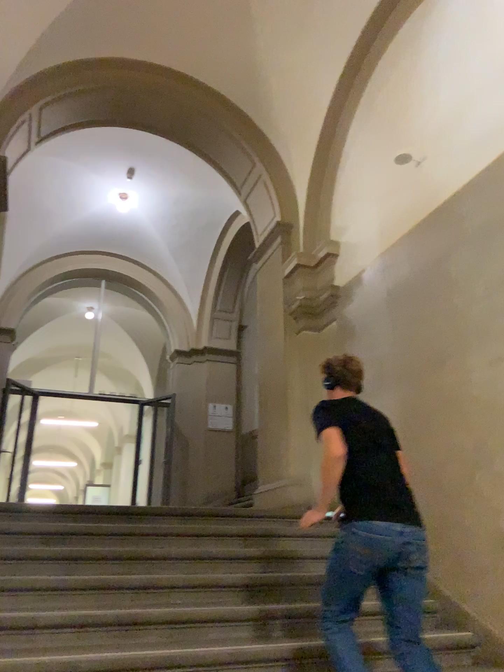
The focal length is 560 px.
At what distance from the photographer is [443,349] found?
3.79 metres

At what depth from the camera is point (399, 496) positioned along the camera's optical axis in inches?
93.3

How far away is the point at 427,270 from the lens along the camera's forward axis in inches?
161

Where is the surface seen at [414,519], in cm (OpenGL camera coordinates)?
(68, -78, -234)

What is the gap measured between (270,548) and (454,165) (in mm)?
3019

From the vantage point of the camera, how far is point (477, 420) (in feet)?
11.0

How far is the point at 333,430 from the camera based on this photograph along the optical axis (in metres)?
2.38

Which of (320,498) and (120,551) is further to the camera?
(120,551)

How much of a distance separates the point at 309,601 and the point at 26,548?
1.79 m

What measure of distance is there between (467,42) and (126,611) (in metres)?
4.33

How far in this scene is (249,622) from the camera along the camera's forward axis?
10.1 feet

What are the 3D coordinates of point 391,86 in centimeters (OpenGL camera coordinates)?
(122, 218, -492)

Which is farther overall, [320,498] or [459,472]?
[459,472]

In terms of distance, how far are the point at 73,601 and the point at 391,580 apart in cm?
172

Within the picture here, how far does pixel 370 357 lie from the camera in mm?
4719

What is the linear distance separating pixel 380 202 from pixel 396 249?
532mm

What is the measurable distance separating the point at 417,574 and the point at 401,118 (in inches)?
148

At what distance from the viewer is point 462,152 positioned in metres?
3.92

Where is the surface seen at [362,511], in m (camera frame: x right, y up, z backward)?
(0.45, -0.74, -2.32)

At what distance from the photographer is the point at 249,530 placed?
166 inches
